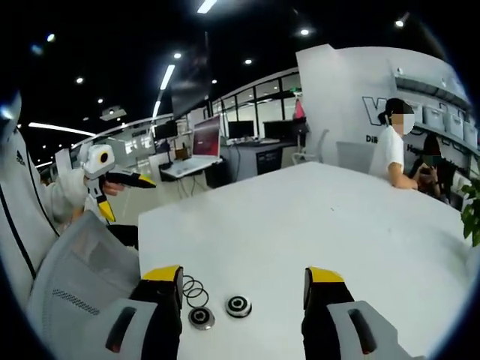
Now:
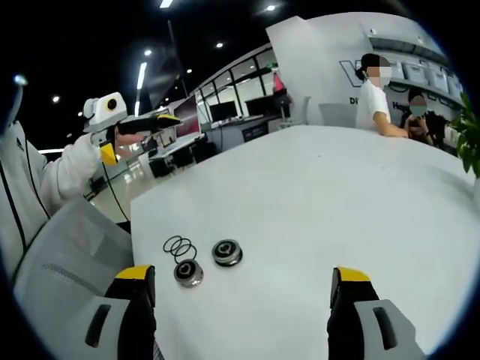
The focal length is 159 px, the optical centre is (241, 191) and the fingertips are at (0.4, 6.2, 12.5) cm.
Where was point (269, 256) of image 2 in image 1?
[274, 312]
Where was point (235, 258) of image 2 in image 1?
[246, 312]
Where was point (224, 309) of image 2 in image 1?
[232, 353]
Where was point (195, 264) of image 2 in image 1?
[208, 312]
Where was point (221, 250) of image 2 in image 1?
[234, 304]
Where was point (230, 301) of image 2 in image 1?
[238, 347]
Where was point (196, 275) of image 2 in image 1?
[210, 322]
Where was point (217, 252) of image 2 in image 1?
[230, 305]
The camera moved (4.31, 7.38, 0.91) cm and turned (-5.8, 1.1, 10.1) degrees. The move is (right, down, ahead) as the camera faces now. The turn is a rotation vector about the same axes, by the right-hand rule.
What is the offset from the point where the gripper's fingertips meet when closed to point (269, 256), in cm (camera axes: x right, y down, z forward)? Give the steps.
Same point in image 1: (274, 312)
Lens distortion: too large to triangulate
Estimated depth: about 20.8 cm
Right of the camera: about 3.9 cm
Down from the camera: about 9.1 cm
From the fingertips = (right, down, depth) - fingertips = (3.9, 9.1, 20.8) - (0.4, 6.2, 12.5) = (3.5, 2.9, 8.3) cm
Is that point where the fingertips would close? no
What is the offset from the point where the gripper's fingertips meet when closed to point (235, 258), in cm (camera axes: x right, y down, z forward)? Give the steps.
Same point in image 1: (246, 312)
Lens distortion: too large to triangulate
Estimated depth: about 20.5 cm
Right of the camera: about -0.8 cm
Down from the camera: about 9.2 cm
From the fingertips = (right, down, depth) - fingertips = (-0.8, 9.2, 20.5) - (0.4, 6.2, 12.5) = (-1.2, 3.0, 8.0) cm
Is that point where the fingertips would close? no
